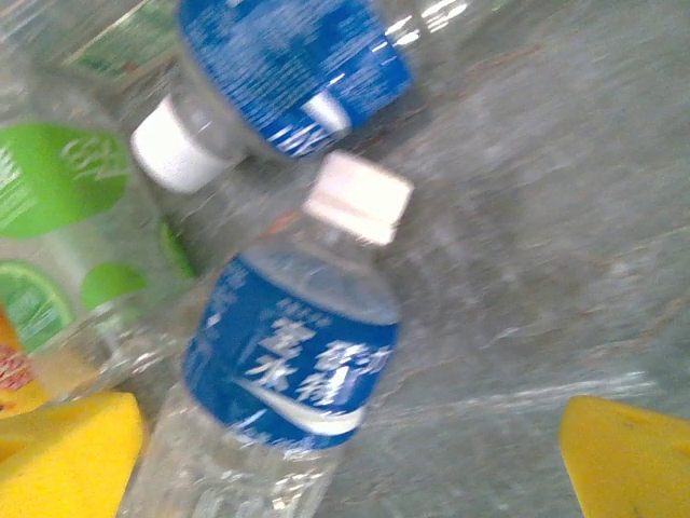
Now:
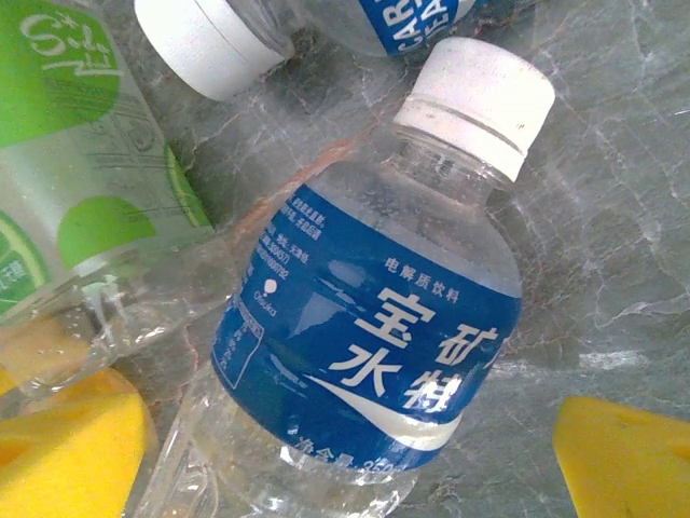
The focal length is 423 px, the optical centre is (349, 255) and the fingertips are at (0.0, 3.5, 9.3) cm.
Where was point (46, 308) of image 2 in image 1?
[71, 340]
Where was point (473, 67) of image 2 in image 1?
[344, 173]
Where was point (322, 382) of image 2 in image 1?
[242, 383]
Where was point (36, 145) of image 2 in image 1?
[66, 230]
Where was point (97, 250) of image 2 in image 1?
[106, 299]
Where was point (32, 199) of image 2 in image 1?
[64, 266]
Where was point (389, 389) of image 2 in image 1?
[288, 387]
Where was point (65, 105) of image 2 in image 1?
[86, 201]
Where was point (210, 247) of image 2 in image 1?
[192, 294]
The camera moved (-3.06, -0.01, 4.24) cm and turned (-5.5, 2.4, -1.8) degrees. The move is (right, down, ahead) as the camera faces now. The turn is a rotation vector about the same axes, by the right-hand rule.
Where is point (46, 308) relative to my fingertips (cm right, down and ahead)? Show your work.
Match in image 1: (71, 340)
Lens distortion: small, but there's too little parallax to triangulate reliably
Estimated depth: about 10.2 cm
Right of the camera = (x - centre x) * depth / focal length = (46 - 349) * 10.2 / 423 = -7.3 cm
Down from the camera = (y - centre y) * depth / focal length = (308 - 255) * 10.2 / 423 = 1.3 cm
Offset = (right, down, depth) - fingertips = (-7.3, 1.3, 10.2) - (0.0, 3.5, 9.3) = (-7.3, -2.2, 0.9) cm
Between the fingers? no
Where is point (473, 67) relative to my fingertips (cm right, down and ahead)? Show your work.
Match in image 1: (344, 173)
Lens distortion: small
Without the rotation = (344, 173) rotated by (5.5, -2.4, 1.8) degrees = (329, 129)
Parallax in x = 329 - 473 = -144 px
Pixels from centre = 329 - 349 = -20 px
Depth = (focal length * move right - pixels from centre * move ahead) / parallax = (423 * (-3.06) - (-20) * 4.24) / (-144) = (-1294.38 - (-84.8)) / (-144) = -1209.58 / (-144) = 8.4 cm
Right of the camera = (x - centre x) * depth / focal length = (473 - 349) * 8.4 / 423 = 2.5 cm
Down from the camera = (y - centre y) * depth / focal length = (67 - 255) * 8.4 / 423 = -3.7 cm
Offset = (right, down, depth) - fingertips = (2.5, -3.7, 8.4) - (0.0, 3.5, 9.3) = (2.5, -7.2, -0.9) cm
Between the fingers? no
